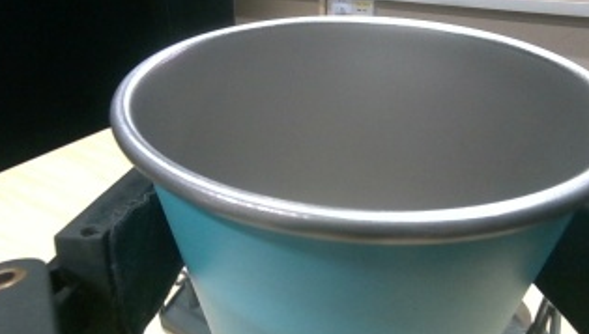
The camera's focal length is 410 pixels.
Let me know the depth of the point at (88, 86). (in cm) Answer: 124.6
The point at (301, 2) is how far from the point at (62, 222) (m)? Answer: 1.435
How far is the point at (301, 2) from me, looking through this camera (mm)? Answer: 1626
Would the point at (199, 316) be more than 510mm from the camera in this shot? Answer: Nope.
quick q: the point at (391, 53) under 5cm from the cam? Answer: Nope.
